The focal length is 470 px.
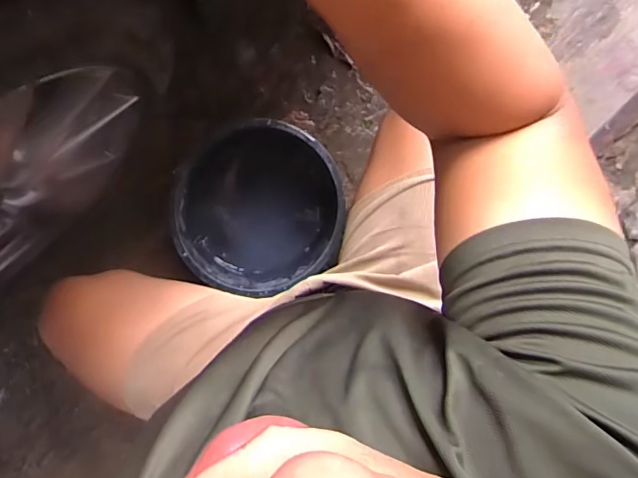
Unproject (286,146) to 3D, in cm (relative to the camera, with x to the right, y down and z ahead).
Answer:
(-6.0, -17.0, 86.4)

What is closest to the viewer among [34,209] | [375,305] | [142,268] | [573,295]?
[573,295]

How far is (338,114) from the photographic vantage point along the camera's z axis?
37.00 inches

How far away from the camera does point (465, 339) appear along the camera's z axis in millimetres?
247

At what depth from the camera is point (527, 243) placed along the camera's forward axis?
253mm

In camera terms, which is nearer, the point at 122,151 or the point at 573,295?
the point at 573,295

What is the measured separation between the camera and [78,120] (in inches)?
23.64

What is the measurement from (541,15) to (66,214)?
100.1 centimetres

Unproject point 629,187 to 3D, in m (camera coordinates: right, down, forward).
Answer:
(0.729, -0.121, 1.098)

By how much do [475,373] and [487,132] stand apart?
0.465 feet

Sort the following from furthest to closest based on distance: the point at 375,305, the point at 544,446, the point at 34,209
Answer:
1. the point at 34,209
2. the point at 375,305
3. the point at 544,446

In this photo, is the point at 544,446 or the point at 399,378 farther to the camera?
the point at 399,378

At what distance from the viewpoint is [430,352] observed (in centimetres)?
27.3

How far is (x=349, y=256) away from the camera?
2.259ft

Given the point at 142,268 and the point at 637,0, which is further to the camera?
the point at 637,0

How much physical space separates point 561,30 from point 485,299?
3.128ft

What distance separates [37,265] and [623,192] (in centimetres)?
123.5

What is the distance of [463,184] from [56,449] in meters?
0.99

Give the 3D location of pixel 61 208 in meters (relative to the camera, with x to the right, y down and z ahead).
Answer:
(-0.420, -0.051, 0.764)

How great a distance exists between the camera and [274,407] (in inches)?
11.04

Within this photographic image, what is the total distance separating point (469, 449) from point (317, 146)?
57.6cm

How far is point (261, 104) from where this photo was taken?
91.0cm

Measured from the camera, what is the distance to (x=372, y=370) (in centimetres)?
27.0
